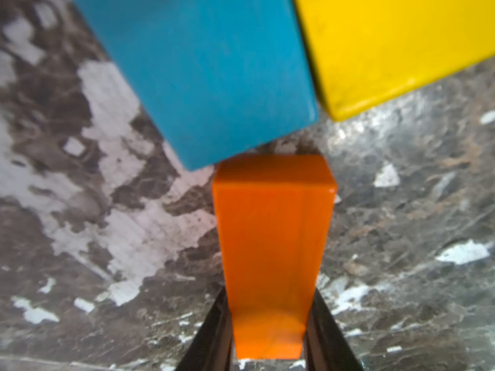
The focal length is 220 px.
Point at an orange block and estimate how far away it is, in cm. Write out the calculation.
Location: (279, 275)
Opposite edges: (222, 256), (321, 256)
Apparent size = 321 - 222 = 99 px
Actual size ≈ 2.9 cm
Depth = focal length · actual size / apparent size = 220 · 2.9 / 99 = 6.4 cm
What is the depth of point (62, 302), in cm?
9.5
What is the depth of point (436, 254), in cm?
8.8
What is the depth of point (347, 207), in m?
0.073
